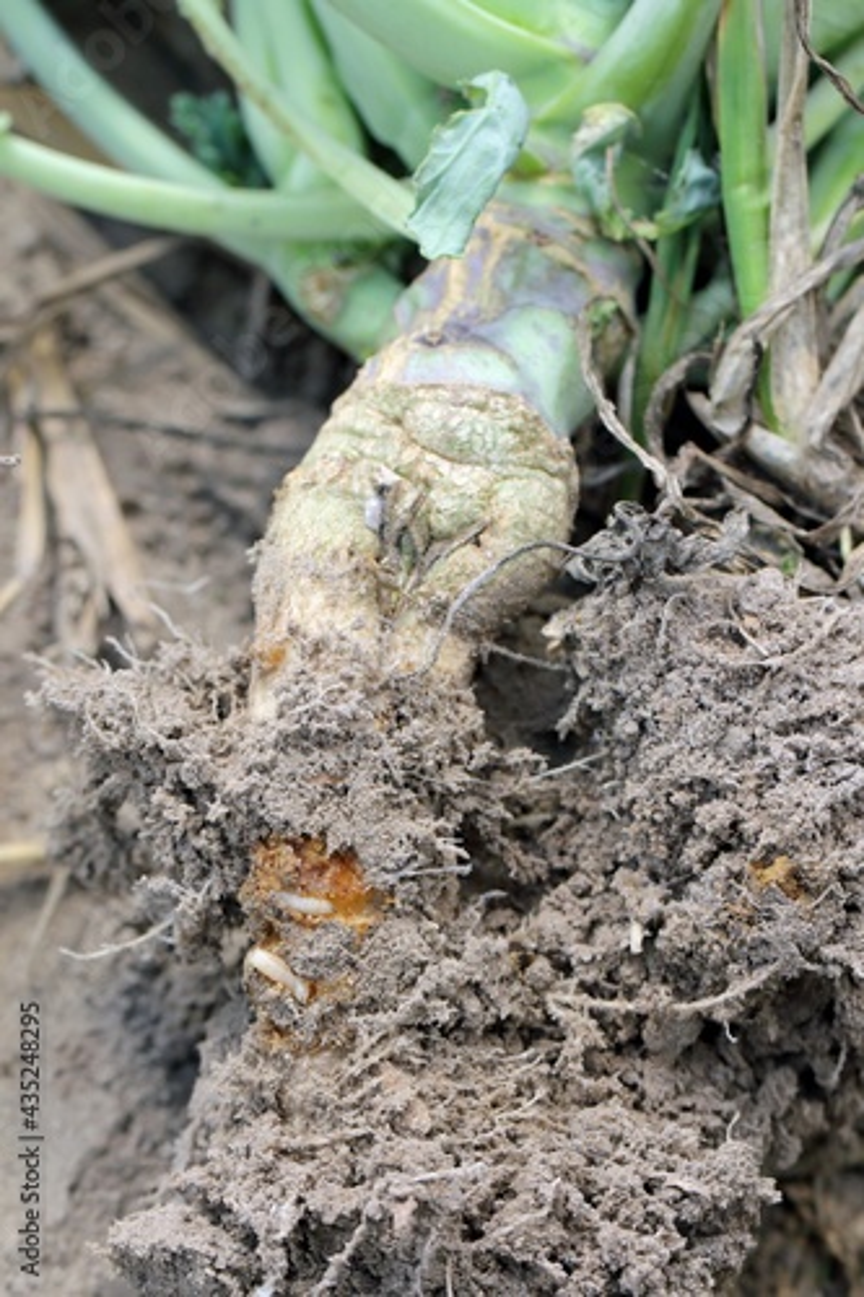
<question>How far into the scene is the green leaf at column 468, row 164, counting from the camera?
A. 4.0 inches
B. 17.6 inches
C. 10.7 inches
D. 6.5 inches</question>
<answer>C</answer>
